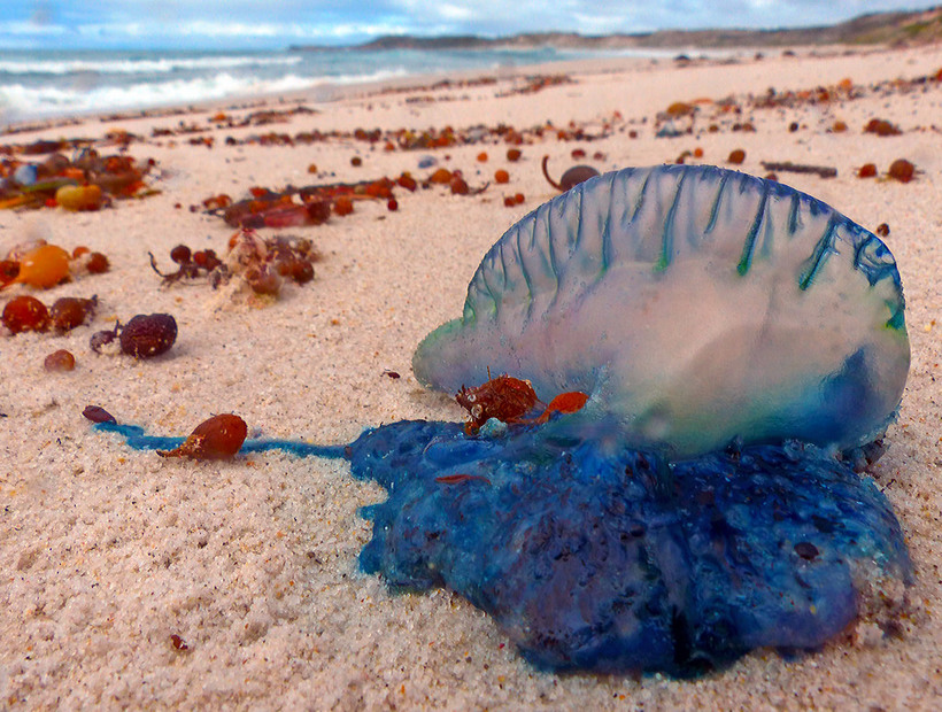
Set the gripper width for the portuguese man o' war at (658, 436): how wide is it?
4.9 inches
